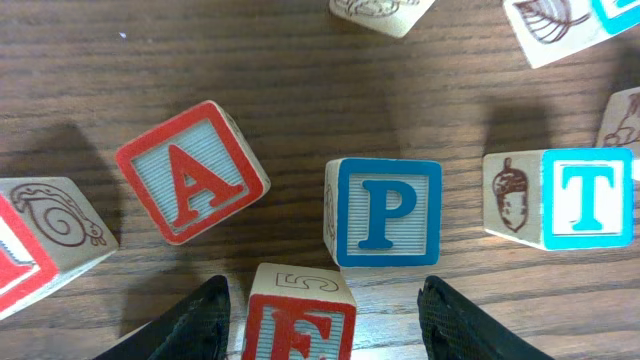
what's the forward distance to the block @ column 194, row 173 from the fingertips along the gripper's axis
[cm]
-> 0.5 centimetres
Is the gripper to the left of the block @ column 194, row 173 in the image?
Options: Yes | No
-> No
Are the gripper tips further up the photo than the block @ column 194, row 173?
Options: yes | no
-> no
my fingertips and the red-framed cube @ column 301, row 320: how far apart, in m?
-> 0.010 metres
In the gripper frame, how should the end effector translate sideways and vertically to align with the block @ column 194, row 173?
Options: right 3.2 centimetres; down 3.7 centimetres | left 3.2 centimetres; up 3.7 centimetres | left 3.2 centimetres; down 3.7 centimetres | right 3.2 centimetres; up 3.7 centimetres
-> left 3.2 centimetres; up 3.7 centimetres
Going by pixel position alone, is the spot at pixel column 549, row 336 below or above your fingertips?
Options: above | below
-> below
